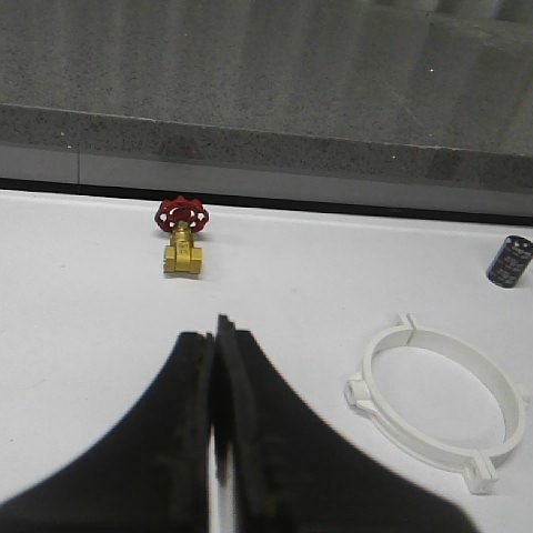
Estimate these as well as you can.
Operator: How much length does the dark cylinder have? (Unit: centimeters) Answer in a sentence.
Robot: It's 5.1 cm long.
